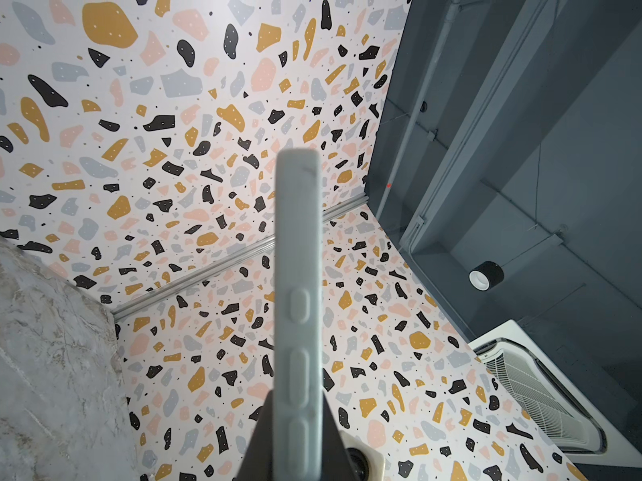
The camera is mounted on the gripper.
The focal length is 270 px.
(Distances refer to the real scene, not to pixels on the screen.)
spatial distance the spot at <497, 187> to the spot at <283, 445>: 3.192 meters.
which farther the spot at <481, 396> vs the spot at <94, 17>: The spot at <481, 396>.
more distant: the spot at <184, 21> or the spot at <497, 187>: The spot at <497, 187>.
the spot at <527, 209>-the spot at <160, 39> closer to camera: The spot at <160, 39>.
